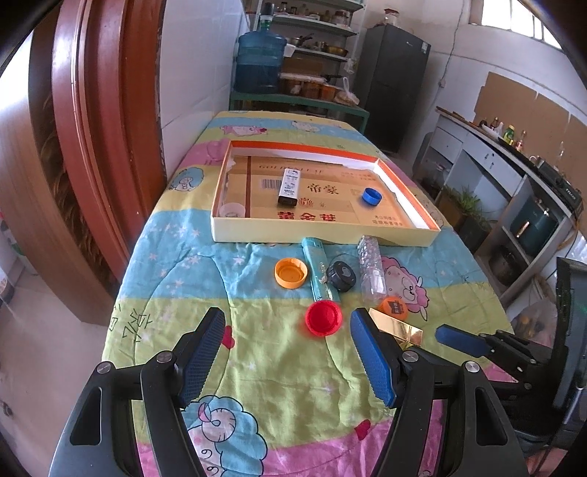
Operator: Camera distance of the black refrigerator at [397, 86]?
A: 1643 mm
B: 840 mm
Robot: A: 1643 mm
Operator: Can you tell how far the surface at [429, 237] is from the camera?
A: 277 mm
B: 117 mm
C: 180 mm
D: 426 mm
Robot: A: 277 mm
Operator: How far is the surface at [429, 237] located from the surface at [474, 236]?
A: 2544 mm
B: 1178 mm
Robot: B: 1178 mm
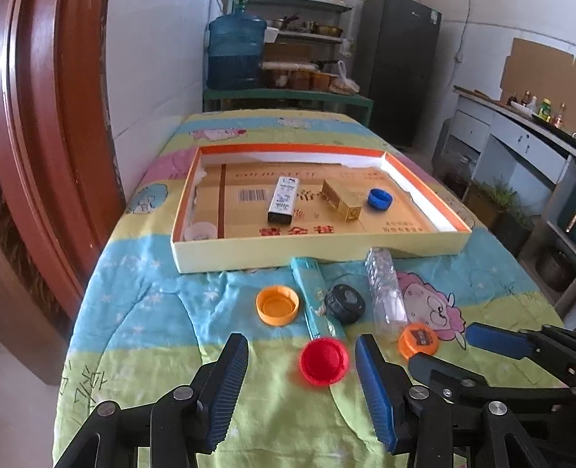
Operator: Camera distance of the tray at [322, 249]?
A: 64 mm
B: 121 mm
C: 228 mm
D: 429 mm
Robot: C: 228 mm
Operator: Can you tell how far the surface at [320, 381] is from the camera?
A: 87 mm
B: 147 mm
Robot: B: 147 mm
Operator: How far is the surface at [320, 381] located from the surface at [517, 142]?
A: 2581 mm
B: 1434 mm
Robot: B: 1434 mm
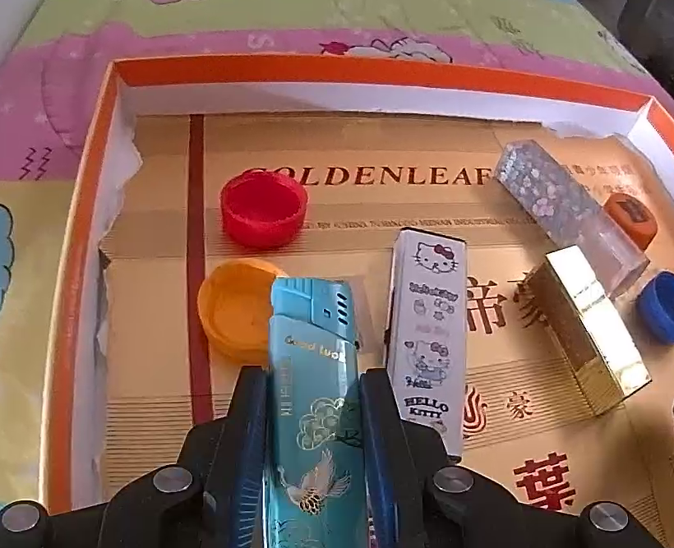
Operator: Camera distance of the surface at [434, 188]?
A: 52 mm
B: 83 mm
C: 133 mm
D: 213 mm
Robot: D: 213 mm
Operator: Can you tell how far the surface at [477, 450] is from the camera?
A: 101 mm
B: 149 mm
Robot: B: 149 mm
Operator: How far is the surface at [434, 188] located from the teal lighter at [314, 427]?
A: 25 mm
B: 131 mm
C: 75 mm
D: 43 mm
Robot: B: 131 mm
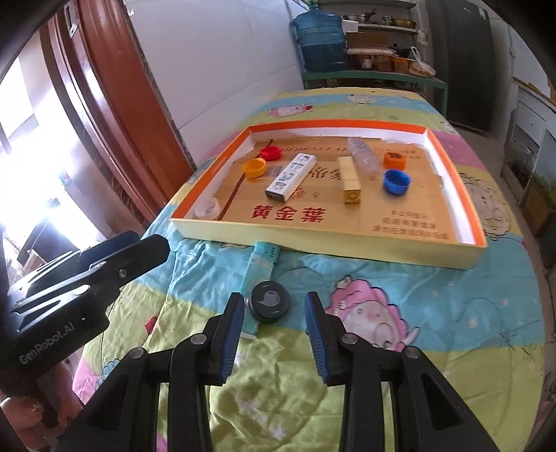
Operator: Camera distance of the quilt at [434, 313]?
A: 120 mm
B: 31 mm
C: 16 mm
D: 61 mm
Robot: A: 120 mm
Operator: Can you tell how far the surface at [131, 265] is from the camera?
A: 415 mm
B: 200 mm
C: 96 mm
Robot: C: 96 mm
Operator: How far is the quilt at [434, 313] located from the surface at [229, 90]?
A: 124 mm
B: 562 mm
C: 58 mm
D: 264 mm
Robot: B: 562 mm
